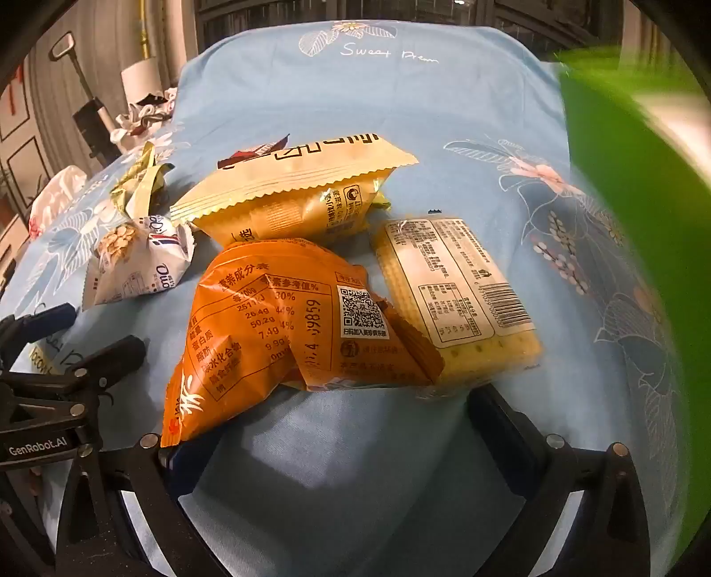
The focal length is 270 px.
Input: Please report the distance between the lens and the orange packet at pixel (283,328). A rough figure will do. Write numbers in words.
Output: Seven centimetres.
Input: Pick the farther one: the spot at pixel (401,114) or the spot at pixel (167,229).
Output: The spot at pixel (401,114).
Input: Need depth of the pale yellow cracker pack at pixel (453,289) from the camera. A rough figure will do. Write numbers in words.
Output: Twelve centimetres.
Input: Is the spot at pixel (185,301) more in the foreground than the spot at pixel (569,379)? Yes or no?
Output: No.
